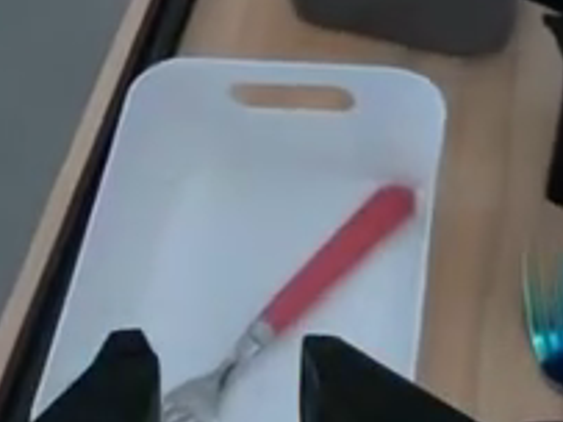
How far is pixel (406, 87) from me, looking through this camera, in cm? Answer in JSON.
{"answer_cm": 39.2}
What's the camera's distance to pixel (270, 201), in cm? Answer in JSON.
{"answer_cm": 45.2}
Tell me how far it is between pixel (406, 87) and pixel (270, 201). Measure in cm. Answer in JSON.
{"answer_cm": 9.7}
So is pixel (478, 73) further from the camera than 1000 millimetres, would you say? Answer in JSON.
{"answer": false}
